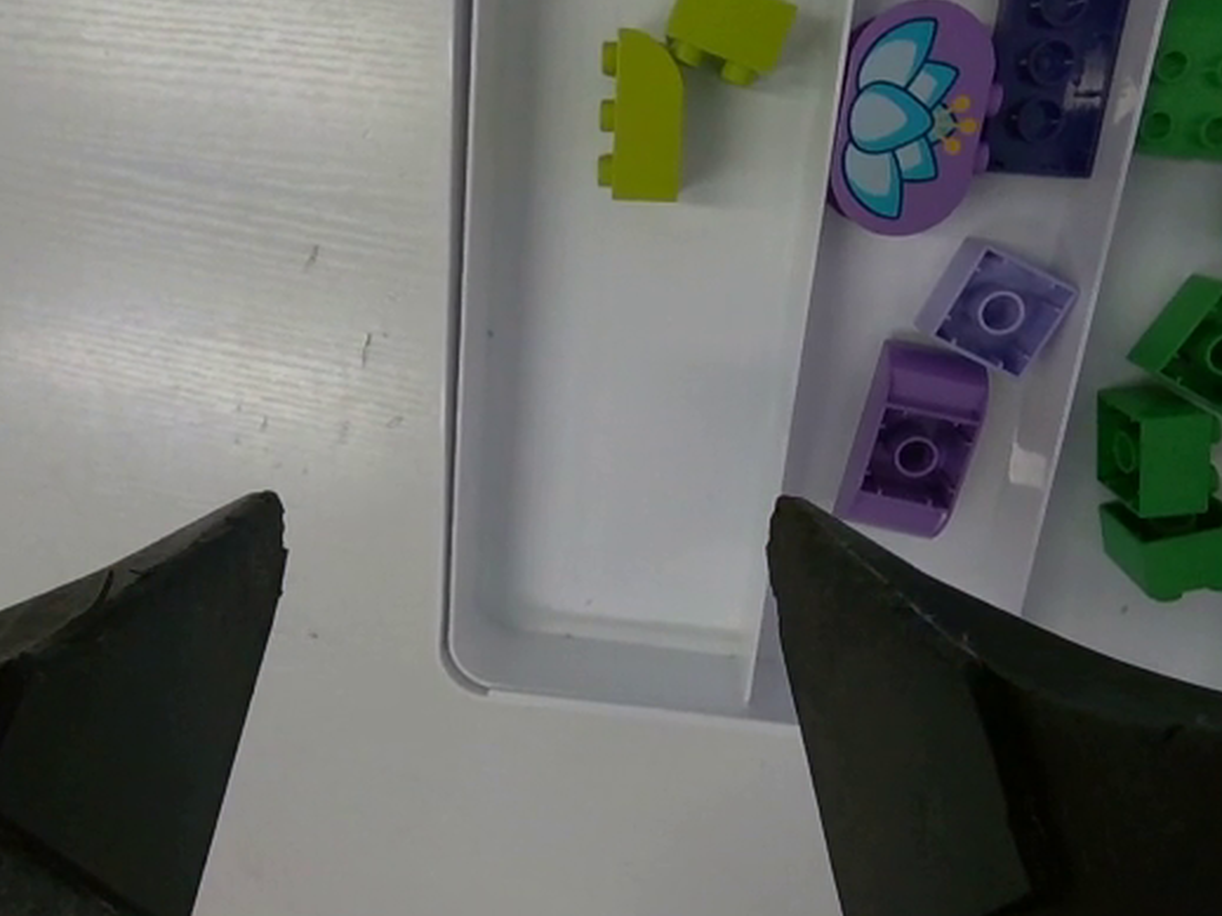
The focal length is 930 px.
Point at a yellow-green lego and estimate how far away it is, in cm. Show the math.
Pixel: (643, 116)
Edges: (638, 198), (645, 33)
Size in the image = √((645 - 638)² + (198 - 33)²) = 165 px
Real size ≈ 4.5 cm
Distance = focal length × real size / size in the image = 930 × 4.5 / 165 = 25.4 cm
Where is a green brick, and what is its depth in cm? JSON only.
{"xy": [1220, 347], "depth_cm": 27.8}
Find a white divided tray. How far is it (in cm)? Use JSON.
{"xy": [665, 359], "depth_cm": 31.5}
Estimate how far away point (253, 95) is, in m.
0.309
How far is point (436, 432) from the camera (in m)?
0.336
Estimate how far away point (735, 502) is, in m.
0.326
